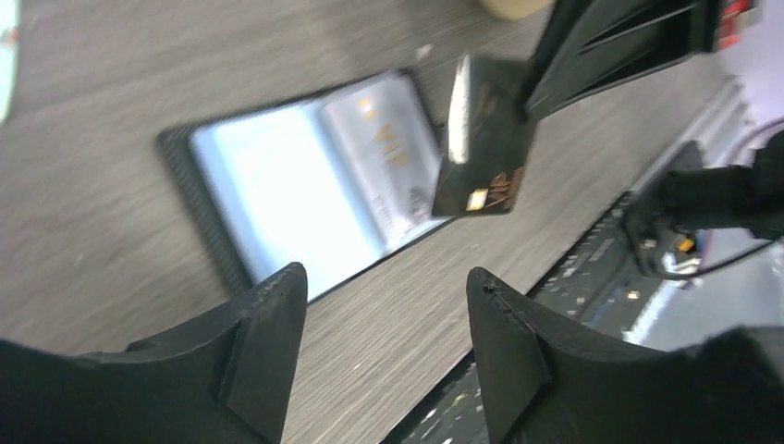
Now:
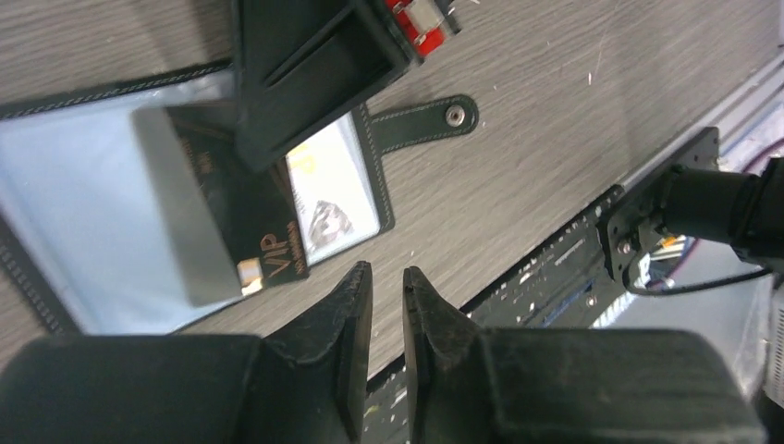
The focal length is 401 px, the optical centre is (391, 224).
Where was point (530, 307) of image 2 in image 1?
[577, 301]
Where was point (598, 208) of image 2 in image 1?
[617, 210]
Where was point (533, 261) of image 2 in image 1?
[573, 257]
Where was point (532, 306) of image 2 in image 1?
[580, 300]
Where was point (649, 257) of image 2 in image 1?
[672, 255]
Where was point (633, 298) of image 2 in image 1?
[668, 294]
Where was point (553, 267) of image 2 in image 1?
[591, 264]
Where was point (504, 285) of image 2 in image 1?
[552, 278]
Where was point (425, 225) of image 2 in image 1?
[481, 221]
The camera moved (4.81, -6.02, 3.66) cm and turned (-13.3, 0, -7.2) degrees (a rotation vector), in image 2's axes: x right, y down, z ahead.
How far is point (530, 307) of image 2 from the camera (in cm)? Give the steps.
Match in image 1: (577, 301)
Lens distortion: small
With the camera's turn undone = (577, 301) rotated by (13.3, 0, 7.2) degrees = (568, 229)
Shift in y = 229 - 307 = -78 px
Pixels from centre = 229 - 224 = 5 px
Depth = (focal length * move down - pixels from centre * move ahead) / shift = (401 * (-6.02) - 5 * 3.66) / (-78) = (-2414.02 - 18.3) / (-78) = -2432.32 / (-78) = 31.2 cm
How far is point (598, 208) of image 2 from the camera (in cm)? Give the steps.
Match in image 1: (617, 210)
Lens distortion: small
With the camera's turn undone = (617, 210) rotated by (13.3, 0, 7.2) degrees = (629, 144)
Shift in y = 144 - 208 = -64 px
Pixels from centre = 144 - 224 = -80 px
Depth = (focal length * move down - pixels from centre * move ahead) / shift = (401 * (-6.02) - (-80) * 3.66) / (-64) = (-2414.02 - (-292.8)) / (-64) = -2121.22 / (-64) = 33.1 cm
